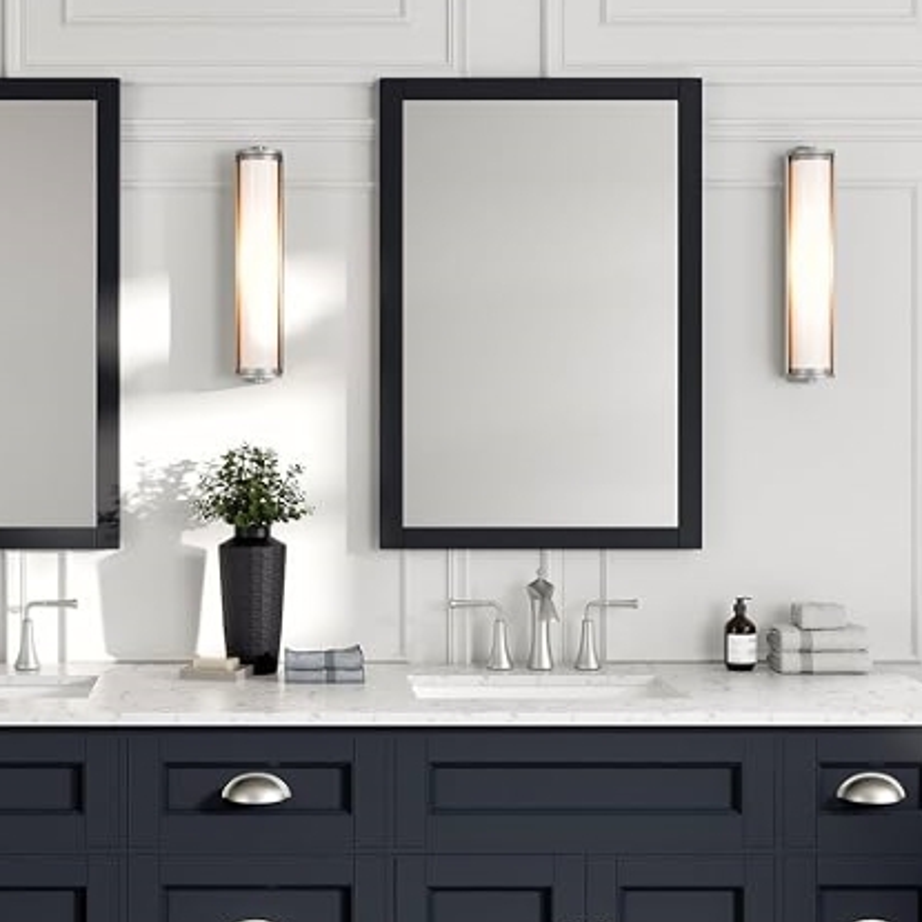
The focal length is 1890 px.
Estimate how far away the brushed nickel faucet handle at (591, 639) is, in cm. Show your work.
Edge pixels: (620, 598), (576, 671)
Actual size ≈ 17.1 cm
Apparent size = sqrt((620 - 576)^2 + (671 - 598)^2) = 85 px
Depth = focal length * actual size / apparent size = 1890 * 17.1 / 85 = 380.2 cm
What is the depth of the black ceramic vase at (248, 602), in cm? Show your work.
Edge pixels: (253, 529), (253, 674)
Actual size ≈ 28.2 cm
Apparent size = 674 - 529 = 145 px
Depth = focal length * actual size / apparent size = 1890 * 28.2 / 145 = 367.6 cm
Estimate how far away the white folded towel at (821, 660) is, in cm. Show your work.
Edge pixels: (770, 662), (872, 661)
Actual size ≈ 19.9 cm
Apparent size = sqrt((872 - 770)^2 + (662 - 661)^2) = 102 px
Depth = focal length * actual size / apparent size = 1890 * 19.9 / 102 = 368.7 cm
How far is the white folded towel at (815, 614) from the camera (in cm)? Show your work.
Edge pixels: (789, 616), (848, 616)
Actual size ≈ 11.7 cm
Apparent size = 848 - 789 = 59 px
Depth = focal length * actual size / apparent size = 1890 * 11.7 / 59 = 374.8 cm
